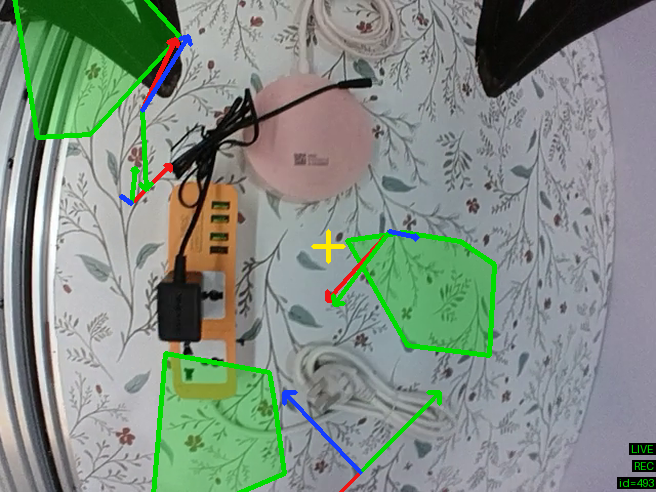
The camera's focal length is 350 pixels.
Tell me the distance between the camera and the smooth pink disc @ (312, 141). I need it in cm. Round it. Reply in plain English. It's about 25cm away.
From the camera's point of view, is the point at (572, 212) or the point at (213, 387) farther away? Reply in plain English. The point at (572, 212) lies farther out.
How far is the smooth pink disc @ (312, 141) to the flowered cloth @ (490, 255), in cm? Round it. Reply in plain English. About 22cm.
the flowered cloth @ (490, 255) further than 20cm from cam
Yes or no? Yes
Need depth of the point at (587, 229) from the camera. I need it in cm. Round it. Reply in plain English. It's 41cm away.
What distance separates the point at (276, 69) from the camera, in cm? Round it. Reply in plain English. Depth: 27cm.
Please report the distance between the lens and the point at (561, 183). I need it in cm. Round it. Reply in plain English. Estimated at 38cm.
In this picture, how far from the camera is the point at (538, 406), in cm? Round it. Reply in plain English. Estimated at 39cm.
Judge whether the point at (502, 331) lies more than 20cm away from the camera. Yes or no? Yes
